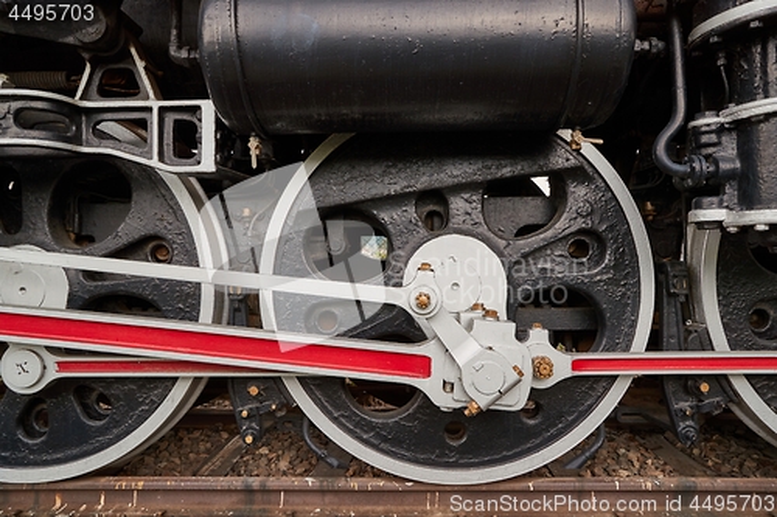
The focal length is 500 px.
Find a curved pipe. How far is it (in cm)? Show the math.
Pixel: (676, 109)
Edges: (670, 174), (678, 17)
Span in pixels = sqrt((678 - 670)^2 + (174 - 17)^2) = 157 px
Real span: about 51.7 cm
Distance from the camera = focal length * real span / span in pixels = 500 * 51.7 / 157 = 164.6 cm
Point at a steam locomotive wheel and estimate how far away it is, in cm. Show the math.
Pixel: (533, 247)
Edges: (260, 263), (651, 309)
Span in pixels = sqrt((651 - 260)^2 + (309 - 263)^2) = 394 px
Real span: about 145.8 cm
Distance from the camera = focal length * real span / span in pixels = 500 * 145.8 / 394 = 185.0 cm
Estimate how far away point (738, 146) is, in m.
1.601
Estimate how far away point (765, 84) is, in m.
1.537
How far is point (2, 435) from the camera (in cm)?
189.1
